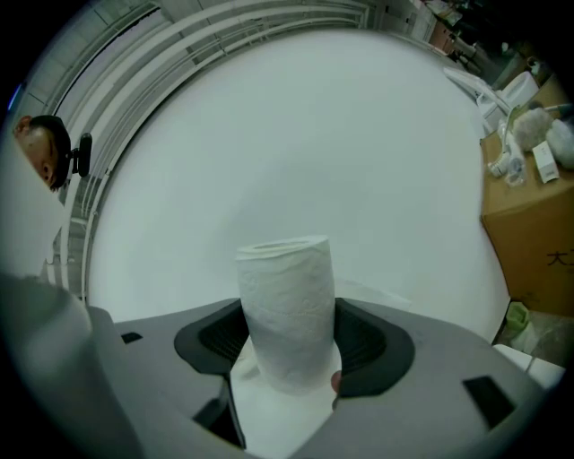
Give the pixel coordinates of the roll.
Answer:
(289, 306)

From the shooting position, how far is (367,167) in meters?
0.29

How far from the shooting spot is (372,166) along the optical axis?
0.956 feet

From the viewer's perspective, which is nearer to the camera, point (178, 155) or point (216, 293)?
point (216, 293)

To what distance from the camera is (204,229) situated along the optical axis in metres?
0.33

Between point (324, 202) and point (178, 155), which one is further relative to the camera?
point (178, 155)

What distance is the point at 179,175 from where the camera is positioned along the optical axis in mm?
386

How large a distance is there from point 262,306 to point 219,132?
1.813 ft

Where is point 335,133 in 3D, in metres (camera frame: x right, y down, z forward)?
(0.132, -0.270, 0.321)

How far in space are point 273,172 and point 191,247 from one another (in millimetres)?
304

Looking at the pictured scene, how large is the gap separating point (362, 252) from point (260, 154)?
1.167ft

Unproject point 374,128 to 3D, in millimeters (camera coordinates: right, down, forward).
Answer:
(256, -301, 308)

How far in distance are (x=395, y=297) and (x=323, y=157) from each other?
37.4 centimetres

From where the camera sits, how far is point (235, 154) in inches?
14.02

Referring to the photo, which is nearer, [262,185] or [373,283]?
[373,283]

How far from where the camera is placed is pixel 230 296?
29.1 cm

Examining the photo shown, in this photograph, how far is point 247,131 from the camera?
0.37 meters

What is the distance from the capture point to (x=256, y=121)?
0.37 m
